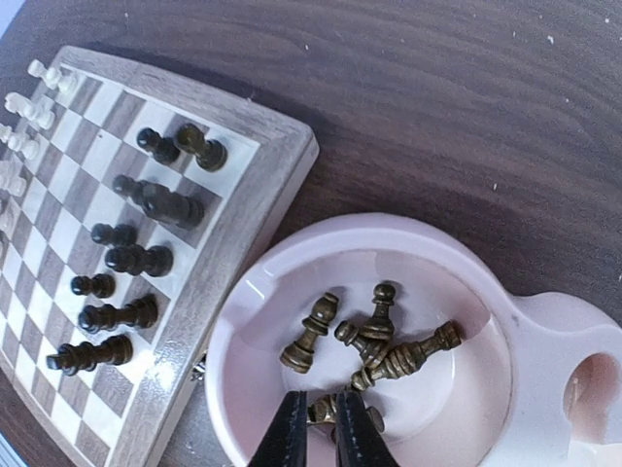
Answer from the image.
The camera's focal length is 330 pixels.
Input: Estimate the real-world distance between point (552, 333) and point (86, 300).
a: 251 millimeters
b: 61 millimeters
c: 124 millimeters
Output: a
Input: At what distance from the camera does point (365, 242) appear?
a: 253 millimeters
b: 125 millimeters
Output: b
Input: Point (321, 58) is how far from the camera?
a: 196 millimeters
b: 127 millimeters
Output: a
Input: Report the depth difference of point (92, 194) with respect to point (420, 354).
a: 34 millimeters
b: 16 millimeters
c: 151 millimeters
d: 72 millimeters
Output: a
